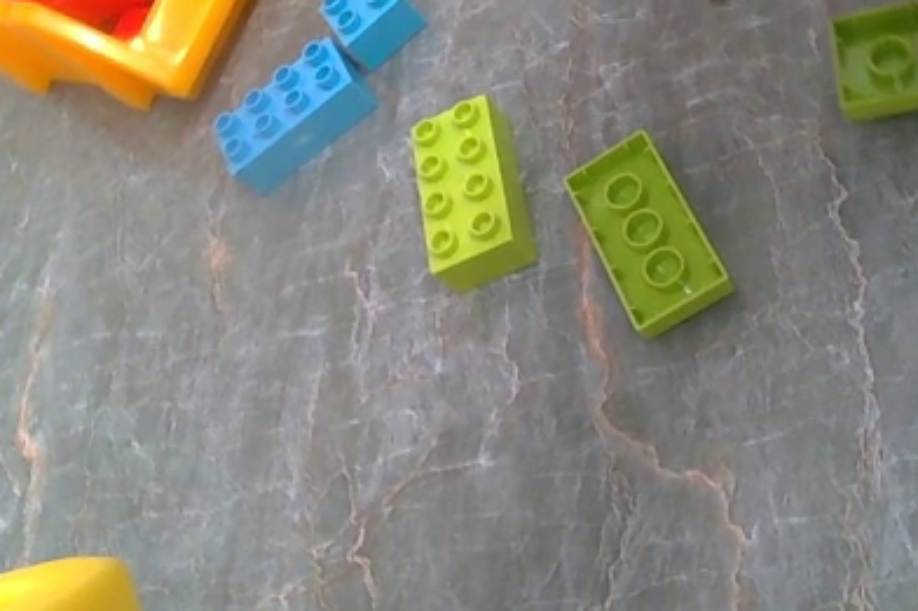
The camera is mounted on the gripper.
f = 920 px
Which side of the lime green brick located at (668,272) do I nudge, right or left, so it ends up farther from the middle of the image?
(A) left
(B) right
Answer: A
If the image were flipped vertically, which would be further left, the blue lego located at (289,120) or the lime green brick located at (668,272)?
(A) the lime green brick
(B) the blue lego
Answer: B
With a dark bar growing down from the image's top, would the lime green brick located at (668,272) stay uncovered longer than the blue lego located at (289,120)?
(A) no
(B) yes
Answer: B
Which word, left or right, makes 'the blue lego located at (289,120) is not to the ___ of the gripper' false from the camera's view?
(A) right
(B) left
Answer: B
